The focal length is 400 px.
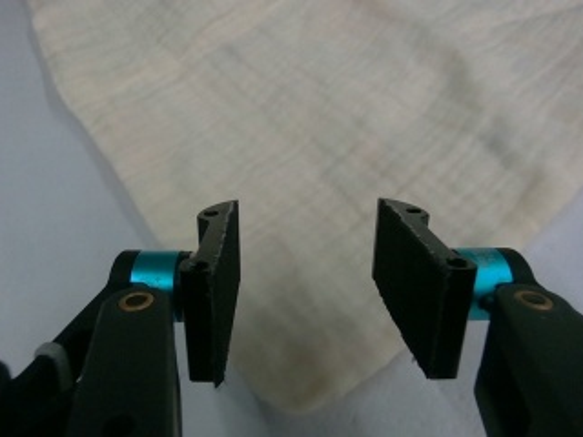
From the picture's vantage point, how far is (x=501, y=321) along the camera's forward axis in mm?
66

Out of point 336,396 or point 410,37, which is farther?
point 410,37

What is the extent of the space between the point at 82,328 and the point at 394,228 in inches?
2.63

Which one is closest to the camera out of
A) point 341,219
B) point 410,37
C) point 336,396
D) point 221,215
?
point 221,215

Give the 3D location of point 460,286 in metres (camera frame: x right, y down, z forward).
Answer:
(0.029, 0.012, 0.071)

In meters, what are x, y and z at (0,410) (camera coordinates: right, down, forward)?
(-0.037, 0.024, 0.048)

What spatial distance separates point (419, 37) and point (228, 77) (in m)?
0.089

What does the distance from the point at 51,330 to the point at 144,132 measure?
87mm

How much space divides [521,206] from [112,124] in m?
0.166

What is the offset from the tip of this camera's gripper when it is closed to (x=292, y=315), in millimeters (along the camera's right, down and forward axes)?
(-2, 25, 15)

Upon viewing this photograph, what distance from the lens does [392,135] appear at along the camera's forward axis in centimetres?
15.9

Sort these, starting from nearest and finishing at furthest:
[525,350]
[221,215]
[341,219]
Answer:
[525,350]
[221,215]
[341,219]

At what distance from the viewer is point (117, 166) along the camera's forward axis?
16.0cm

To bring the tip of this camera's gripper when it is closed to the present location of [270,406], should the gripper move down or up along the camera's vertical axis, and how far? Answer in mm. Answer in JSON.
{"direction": "down", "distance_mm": 49}

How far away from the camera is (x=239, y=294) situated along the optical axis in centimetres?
13.2

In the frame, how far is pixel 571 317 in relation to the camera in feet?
0.213

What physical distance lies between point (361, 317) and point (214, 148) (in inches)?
3.46

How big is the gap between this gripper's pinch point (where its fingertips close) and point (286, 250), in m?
0.027

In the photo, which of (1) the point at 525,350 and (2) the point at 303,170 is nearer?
(1) the point at 525,350

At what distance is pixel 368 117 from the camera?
164mm

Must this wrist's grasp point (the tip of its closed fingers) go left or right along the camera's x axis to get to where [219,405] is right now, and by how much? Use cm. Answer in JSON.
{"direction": "left", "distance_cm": 2.3}

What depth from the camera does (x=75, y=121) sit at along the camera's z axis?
173 millimetres

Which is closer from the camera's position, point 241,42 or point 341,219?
point 341,219

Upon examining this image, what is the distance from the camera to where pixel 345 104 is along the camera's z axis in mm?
168

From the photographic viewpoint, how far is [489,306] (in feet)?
0.251

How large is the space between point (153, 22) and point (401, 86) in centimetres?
13.1

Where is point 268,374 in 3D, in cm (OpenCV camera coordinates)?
(-0.7, 4.7, 12.0)
